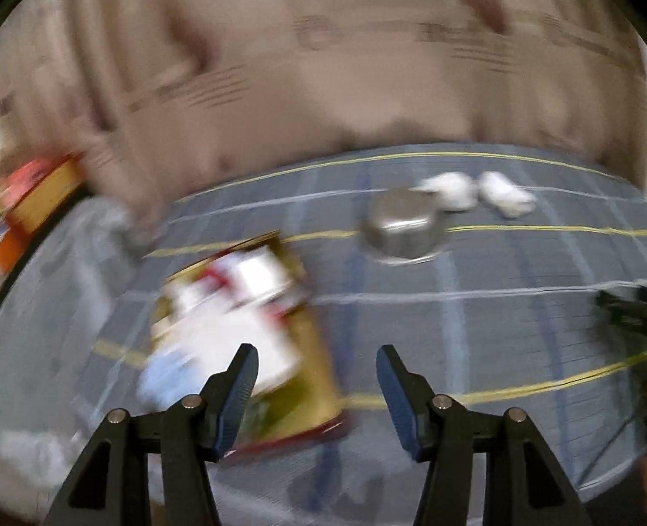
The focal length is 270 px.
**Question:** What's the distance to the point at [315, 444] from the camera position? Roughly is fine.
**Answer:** roughly 18 cm

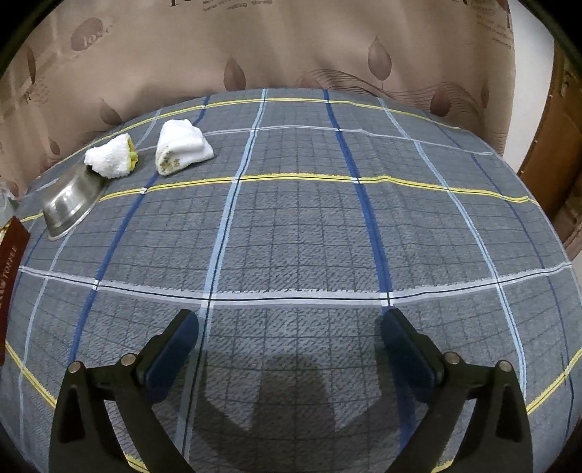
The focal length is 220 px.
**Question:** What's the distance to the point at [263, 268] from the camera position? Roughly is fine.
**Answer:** roughly 13 cm

